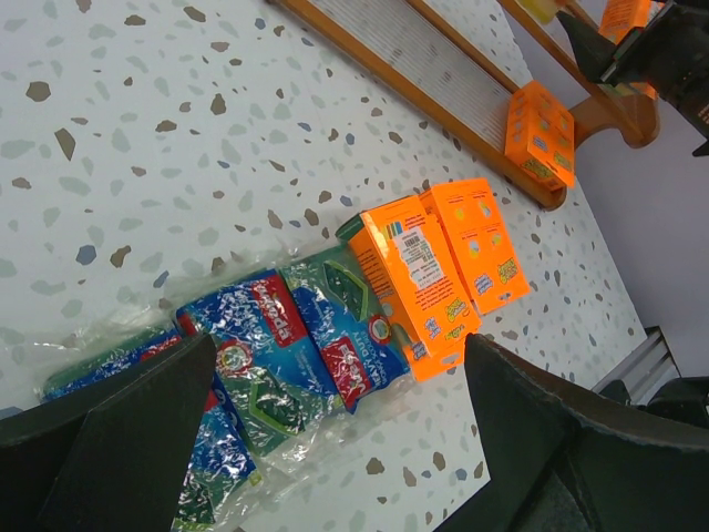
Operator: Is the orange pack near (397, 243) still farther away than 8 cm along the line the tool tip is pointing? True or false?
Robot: true
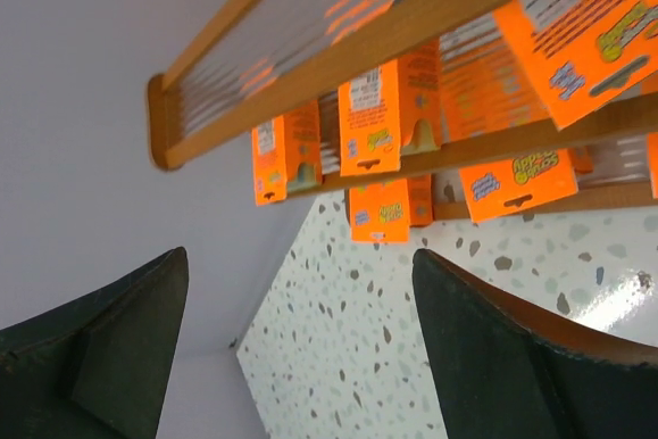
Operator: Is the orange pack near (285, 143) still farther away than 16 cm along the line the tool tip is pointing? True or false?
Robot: true
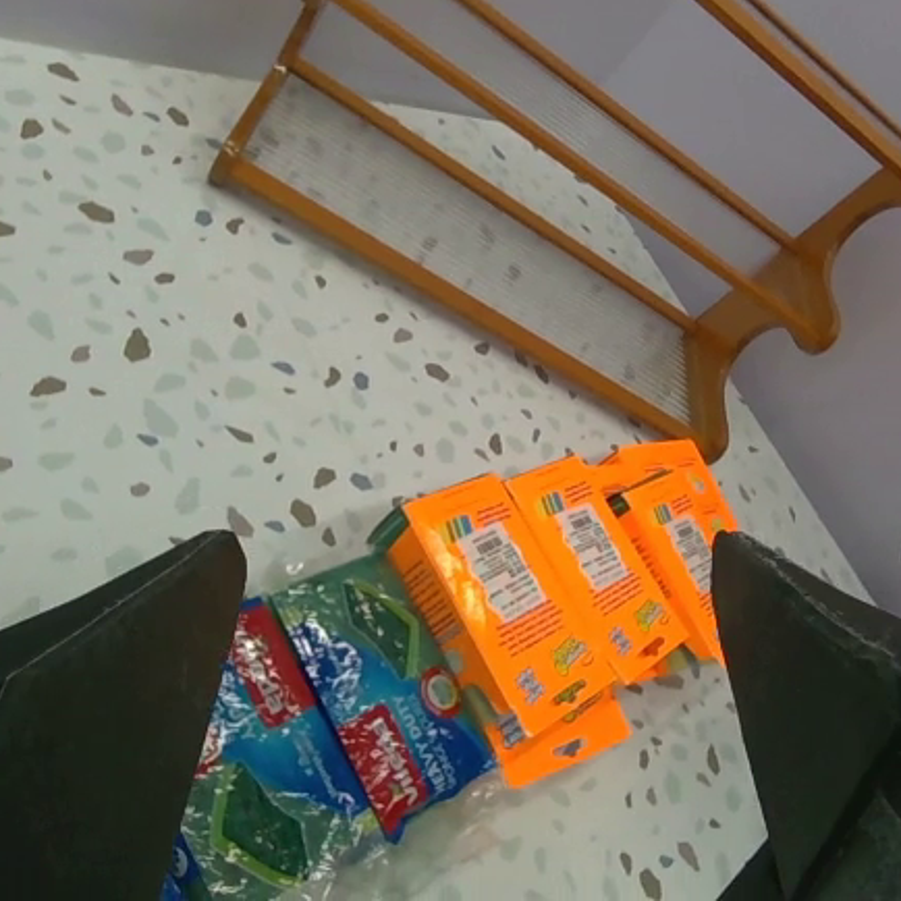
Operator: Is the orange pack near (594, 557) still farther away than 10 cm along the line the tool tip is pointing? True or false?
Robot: true
